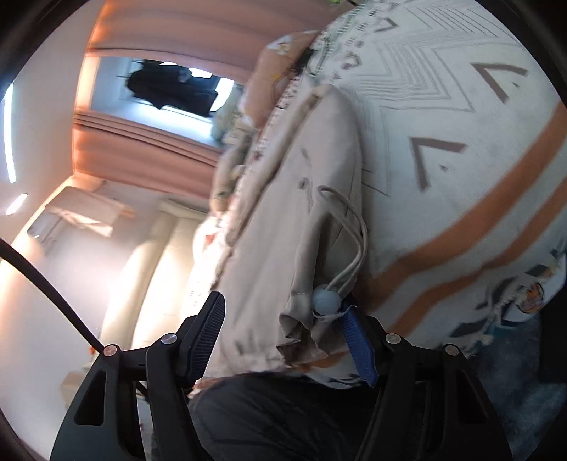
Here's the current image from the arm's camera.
Q1. Between pixel (385, 368) and pixel (189, 272), what's closest to the camera? Format: JSON
A1. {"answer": "pixel (385, 368)"}

Q2. Could you tell me how far apart pixel (139, 277) and pixel (156, 398) really are? (Unit: meters) Format: JSON
A2. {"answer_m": 1.80}

Q3. Pixel (139, 277) and pixel (438, 379): which is further from the camera? Format: JSON
A3. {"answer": "pixel (139, 277)"}

Q4. Tell me: pixel (156, 398) or pixel (107, 140), which is nearer the camera? Format: JSON
A4. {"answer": "pixel (156, 398)"}

Q5. Say how far pixel (189, 272) is from pixel (107, 140). (Unit: meters) Format: JSON
A5. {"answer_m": 1.58}

Q6. Quick one: depth of pixel (152, 313)? (Unit: meters) Format: JSON
A6. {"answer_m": 1.33}

